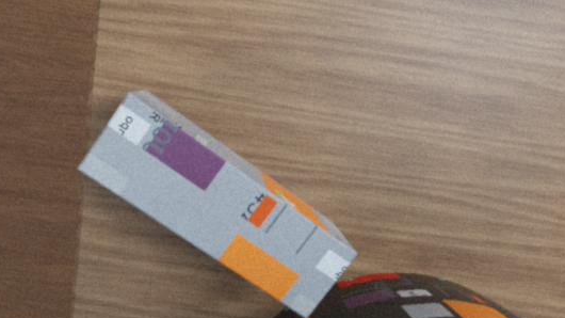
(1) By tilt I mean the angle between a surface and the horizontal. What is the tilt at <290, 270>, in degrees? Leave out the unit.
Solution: 0
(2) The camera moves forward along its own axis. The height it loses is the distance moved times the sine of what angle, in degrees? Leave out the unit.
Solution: 78
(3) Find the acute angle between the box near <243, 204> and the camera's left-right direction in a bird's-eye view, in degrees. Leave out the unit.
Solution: 37
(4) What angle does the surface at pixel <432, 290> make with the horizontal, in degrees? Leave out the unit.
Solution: 85
